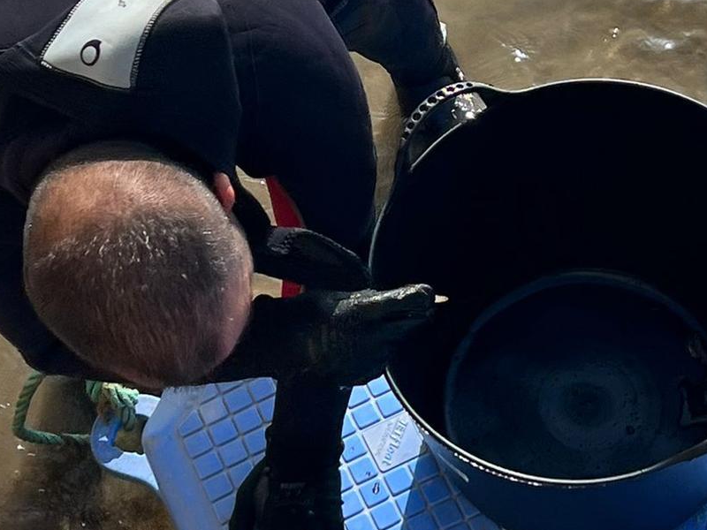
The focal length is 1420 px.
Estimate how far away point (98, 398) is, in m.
2.586
